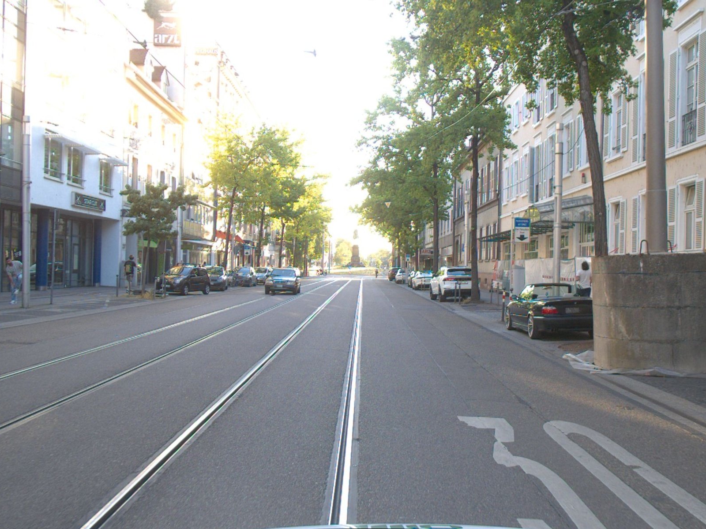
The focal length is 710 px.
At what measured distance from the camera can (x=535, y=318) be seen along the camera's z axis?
17178 millimetres

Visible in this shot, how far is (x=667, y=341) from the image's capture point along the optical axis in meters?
11.2

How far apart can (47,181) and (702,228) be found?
25.6 metres

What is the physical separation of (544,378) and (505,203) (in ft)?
122

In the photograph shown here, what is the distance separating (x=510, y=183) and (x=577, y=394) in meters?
37.7

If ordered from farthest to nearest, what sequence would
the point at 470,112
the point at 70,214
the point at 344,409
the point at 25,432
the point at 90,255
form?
1. the point at 90,255
2. the point at 70,214
3. the point at 470,112
4. the point at 344,409
5. the point at 25,432

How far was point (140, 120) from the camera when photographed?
43.3m

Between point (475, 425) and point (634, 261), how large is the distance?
5.54 metres

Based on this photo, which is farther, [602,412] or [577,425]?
[602,412]

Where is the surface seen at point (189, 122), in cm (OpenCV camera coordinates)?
(-1216, -1010, 5322)

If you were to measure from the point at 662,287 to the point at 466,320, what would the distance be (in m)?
10.9

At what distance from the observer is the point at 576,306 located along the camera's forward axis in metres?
16.3

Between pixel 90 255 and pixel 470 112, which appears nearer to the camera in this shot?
pixel 470 112

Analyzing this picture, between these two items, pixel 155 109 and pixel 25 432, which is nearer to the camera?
pixel 25 432

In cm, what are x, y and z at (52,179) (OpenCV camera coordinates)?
(-1312, -354, 3144)

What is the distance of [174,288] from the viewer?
36.5 metres

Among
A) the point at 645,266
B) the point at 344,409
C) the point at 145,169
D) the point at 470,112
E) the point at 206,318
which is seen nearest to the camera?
the point at 344,409

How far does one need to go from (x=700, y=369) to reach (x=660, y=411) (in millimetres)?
3563

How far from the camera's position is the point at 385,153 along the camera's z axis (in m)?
48.3

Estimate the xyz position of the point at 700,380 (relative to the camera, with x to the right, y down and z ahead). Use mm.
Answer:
(5105, 1623, 10377)

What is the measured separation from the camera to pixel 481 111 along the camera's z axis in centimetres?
2983

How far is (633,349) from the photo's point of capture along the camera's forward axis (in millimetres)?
11179

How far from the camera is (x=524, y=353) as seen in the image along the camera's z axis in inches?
524
